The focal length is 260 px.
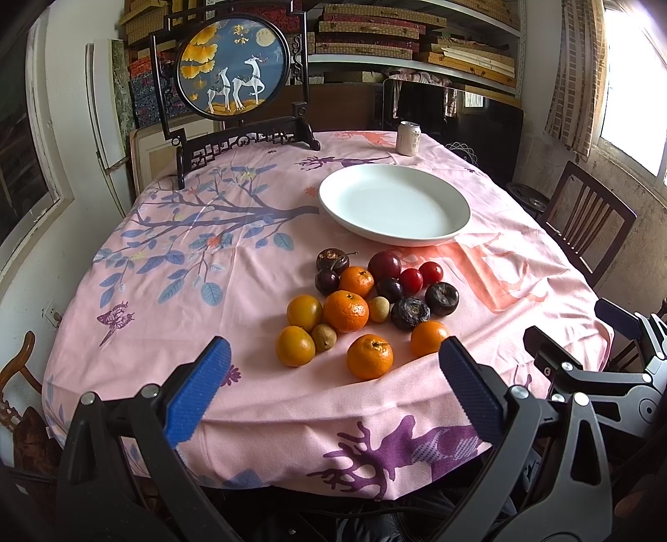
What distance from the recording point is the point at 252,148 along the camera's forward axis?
658 millimetres

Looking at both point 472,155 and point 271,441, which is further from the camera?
point 472,155

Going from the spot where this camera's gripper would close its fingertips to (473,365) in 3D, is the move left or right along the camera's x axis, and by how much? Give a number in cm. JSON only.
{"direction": "right", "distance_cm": 5.2}

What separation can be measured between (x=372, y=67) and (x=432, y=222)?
51.25 inches

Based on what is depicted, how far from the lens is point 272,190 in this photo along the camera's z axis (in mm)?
468

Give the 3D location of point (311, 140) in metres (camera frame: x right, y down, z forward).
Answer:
(-0.061, -0.345, 0.656)

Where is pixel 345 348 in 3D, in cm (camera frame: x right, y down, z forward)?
(1.2, 8.2, 23.9)

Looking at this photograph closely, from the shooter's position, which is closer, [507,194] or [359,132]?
[507,194]

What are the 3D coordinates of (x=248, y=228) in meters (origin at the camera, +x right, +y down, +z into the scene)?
(-0.132, -0.056, 0.382)

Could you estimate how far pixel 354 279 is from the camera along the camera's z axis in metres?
0.27

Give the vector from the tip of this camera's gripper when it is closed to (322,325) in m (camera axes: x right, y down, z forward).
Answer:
(-0.010, 0.023, 0.107)

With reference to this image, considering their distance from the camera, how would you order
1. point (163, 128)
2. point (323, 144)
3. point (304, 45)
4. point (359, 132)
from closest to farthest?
point (163, 128)
point (304, 45)
point (323, 144)
point (359, 132)

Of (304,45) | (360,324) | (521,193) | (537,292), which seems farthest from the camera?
(521,193)

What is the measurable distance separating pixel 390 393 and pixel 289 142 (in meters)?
0.70

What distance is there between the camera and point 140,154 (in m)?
1.09

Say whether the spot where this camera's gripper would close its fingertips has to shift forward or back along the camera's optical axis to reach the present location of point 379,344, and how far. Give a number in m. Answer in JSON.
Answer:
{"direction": "forward", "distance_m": 0.073}

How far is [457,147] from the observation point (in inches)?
49.53

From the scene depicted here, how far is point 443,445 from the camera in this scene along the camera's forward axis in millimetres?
163

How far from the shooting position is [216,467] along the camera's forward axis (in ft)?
0.47

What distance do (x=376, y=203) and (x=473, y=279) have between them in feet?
0.68

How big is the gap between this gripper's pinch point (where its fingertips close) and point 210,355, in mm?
64

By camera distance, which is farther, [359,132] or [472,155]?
[472,155]

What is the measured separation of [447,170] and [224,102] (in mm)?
577

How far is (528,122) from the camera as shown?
112.2 cm

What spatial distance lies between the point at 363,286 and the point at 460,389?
18.9 centimetres

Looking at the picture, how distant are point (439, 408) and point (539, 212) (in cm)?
142.7

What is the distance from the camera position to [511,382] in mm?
193
